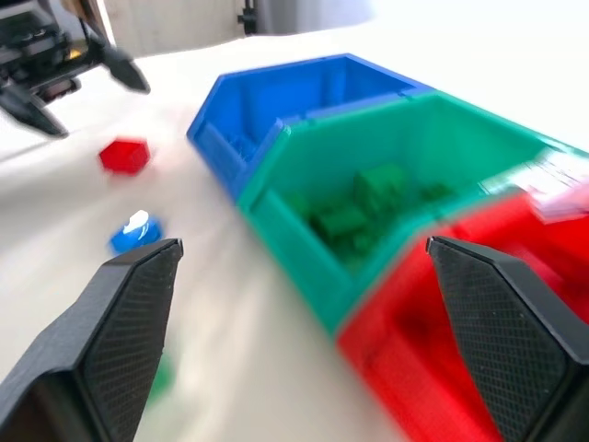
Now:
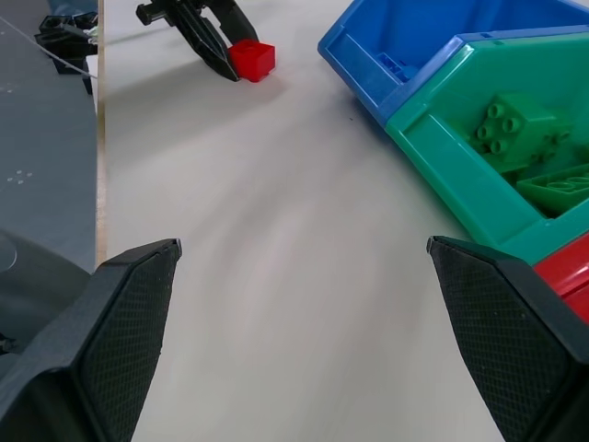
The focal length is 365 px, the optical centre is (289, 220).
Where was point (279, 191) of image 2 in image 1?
hidden
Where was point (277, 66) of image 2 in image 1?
[162, 154]
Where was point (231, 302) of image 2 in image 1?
hidden
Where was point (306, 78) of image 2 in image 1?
[189, 162]
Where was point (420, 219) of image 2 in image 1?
[277, 287]
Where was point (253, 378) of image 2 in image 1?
out of view
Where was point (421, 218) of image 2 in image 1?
[278, 286]
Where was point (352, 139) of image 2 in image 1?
[224, 216]
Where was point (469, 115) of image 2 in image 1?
[313, 182]
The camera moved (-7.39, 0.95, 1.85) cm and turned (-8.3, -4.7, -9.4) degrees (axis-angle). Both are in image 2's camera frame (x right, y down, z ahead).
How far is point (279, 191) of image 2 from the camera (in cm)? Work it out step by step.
Same point in image 1: hidden, so can't triangulate
Depth by eye ≈ 24.7 cm
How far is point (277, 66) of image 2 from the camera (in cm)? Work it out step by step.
Same point in image 1: (162, 154)
Lens distortion: small
With the camera's turn undone = (162, 154) rotated by (8.3, 4.7, 9.4) degrees = (207, 82)
Disparity in x = 207 - 277 = -70 px
Pixels from centre = 207 - 289 = -82 px
Depth = (focal length × move right - pixels from centre × move ahead) / disparity = (365 × (-7.39) - (-82) × 1.85) / (-70) = (-2697.35 - (-151.7)) / (-70) = -2545.65 / (-70) = 36.4 cm
